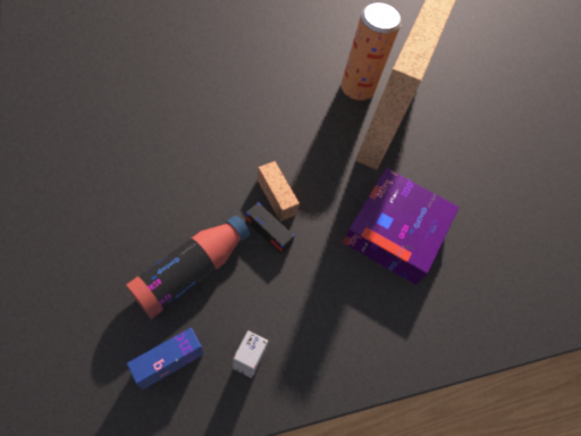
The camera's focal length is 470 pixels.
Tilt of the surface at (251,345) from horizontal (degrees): 0
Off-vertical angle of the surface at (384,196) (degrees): 90
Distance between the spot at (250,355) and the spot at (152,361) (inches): 3.8
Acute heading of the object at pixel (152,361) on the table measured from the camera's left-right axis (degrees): 32
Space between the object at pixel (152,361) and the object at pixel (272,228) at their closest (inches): 5.6
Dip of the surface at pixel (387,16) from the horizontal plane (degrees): 0
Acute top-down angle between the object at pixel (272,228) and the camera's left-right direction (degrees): 44
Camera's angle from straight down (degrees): 28
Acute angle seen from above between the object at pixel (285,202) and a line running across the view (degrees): 63
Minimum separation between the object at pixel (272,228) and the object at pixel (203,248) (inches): 0.6
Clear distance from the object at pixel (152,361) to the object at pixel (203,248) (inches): 1.4
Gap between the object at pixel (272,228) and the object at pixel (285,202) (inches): 0.4
